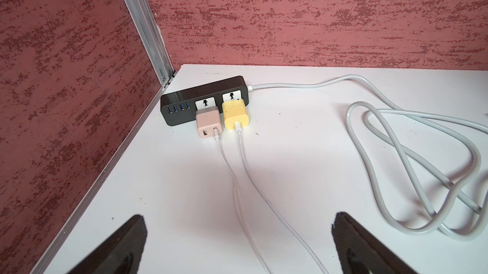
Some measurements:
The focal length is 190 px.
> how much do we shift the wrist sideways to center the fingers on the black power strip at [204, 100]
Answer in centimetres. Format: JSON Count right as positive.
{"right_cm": -6.2}
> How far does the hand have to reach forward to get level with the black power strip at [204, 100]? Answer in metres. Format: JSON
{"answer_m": 0.256}
